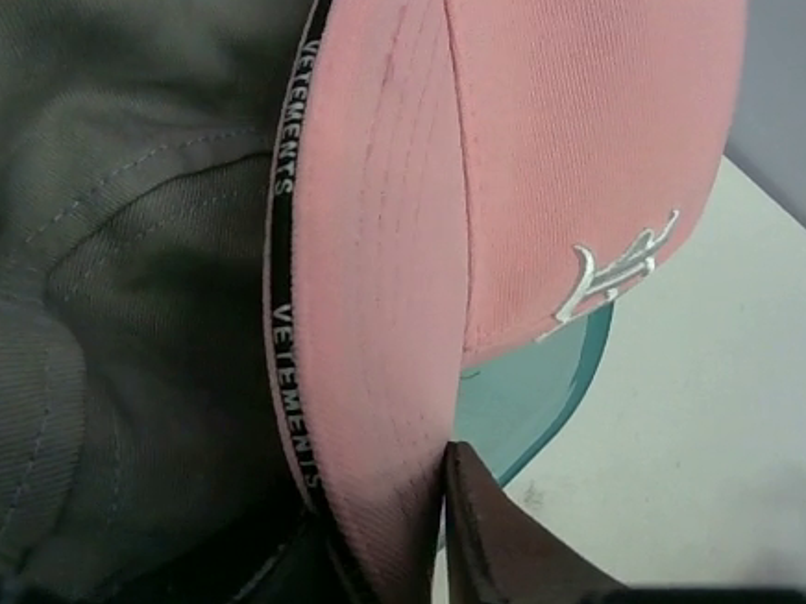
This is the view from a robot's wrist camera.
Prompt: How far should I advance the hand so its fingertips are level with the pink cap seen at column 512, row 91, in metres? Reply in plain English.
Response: The gripper's remaining advance to be level with the pink cap seen at column 512, row 91 is 0.051 metres.

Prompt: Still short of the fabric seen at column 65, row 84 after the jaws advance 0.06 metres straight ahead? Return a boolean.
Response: False

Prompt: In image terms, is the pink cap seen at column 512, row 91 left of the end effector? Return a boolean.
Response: False

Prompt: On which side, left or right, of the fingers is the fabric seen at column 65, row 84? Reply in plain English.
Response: To reach the fabric seen at column 65, row 84, the hand has to go left.

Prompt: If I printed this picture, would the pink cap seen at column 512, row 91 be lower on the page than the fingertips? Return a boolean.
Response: False.

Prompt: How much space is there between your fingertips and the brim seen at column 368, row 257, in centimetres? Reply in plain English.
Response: From the fingertips, the distance to the brim seen at column 368, row 257 comes to 5.0 centimetres.

